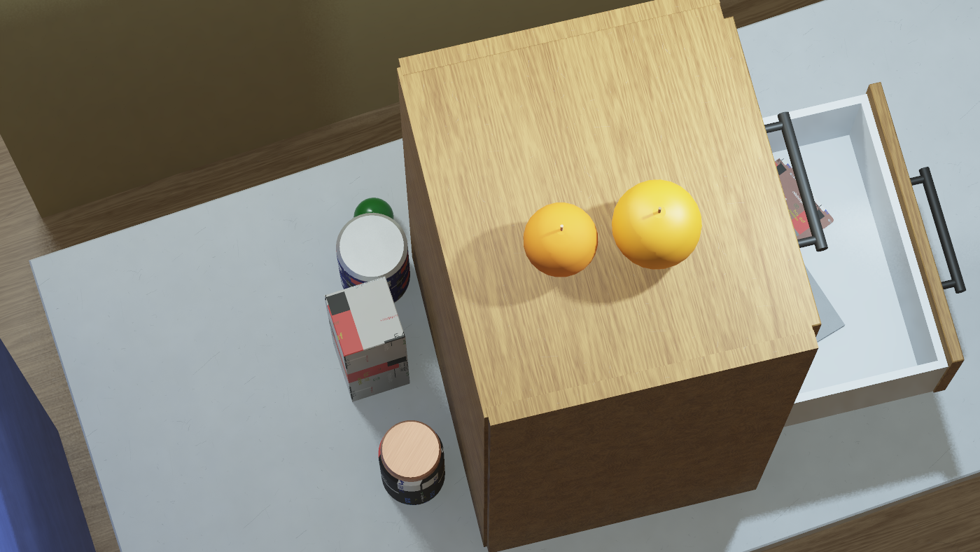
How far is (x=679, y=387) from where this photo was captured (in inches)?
95.21

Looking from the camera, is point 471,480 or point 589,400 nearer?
point 589,400

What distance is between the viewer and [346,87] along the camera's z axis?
373.4cm

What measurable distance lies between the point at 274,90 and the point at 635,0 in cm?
51.0

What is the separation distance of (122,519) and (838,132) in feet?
2.75

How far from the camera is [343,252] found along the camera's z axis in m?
2.91

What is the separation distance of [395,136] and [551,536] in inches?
40.84

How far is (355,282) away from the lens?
2925 mm

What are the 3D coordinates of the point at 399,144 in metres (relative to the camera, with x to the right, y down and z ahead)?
(-0.098, -0.142, 3.060)

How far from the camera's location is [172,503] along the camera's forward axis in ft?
9.67

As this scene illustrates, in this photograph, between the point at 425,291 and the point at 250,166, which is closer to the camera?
the point at 425,291

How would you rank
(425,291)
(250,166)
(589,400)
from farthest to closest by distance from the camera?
1. (250,166)
2. (425,291)
3. (589,400)

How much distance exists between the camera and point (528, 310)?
7.919ft

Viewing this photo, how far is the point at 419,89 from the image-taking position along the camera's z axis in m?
2.47

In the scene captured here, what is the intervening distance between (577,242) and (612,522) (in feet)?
2.07

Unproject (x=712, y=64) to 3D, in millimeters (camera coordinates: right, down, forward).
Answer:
(194, -185, 2477)

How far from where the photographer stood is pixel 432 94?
2.47 meters
